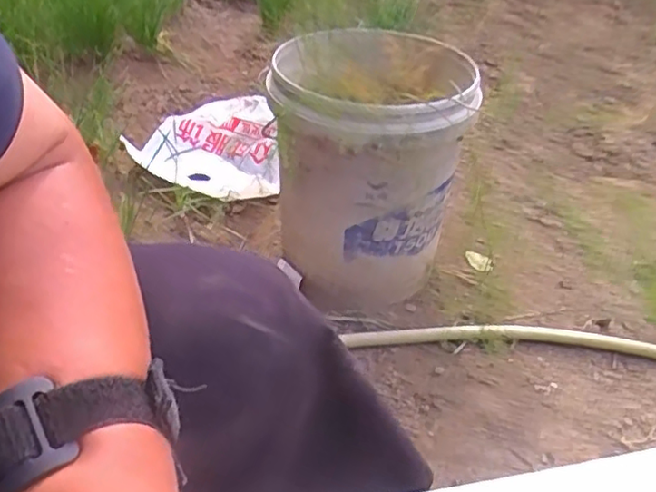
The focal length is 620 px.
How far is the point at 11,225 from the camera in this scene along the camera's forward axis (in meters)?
0.259

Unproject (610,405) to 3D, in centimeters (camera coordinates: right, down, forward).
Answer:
(40.0, 22.6, 88.1)

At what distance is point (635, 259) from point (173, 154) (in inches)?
34.14

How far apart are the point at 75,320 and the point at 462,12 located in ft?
6.609

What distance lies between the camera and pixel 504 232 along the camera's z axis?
3.805 feet

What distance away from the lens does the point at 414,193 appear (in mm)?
851

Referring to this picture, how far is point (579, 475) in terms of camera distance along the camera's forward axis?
37.5 centimetres

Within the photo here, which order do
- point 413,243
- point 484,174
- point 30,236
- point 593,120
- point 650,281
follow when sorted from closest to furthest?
1. point 30,236
2. point 413,243
3. point 650,281
4. point 484,174
5. point 593,120

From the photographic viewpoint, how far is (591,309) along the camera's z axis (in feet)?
3.359

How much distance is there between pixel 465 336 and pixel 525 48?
4.402 feet

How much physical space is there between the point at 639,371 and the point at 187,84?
4.201ft

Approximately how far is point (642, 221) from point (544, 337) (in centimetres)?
40.1

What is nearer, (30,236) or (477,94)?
(30,236)

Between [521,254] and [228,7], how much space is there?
4.979 ft

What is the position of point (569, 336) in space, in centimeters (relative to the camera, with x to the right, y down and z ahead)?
(37.1, 13.9, 95.3)

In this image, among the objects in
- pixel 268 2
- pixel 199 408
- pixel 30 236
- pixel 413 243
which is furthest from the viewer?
pixel 268 2

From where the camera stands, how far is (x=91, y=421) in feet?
0.721

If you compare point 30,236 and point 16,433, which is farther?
point 30,236

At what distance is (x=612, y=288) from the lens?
1068 mm

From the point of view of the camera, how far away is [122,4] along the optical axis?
1.843 m

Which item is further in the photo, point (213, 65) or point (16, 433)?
point (213, 65)

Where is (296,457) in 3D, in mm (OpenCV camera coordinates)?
(-21, 138, 406)

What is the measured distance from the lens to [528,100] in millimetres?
1570
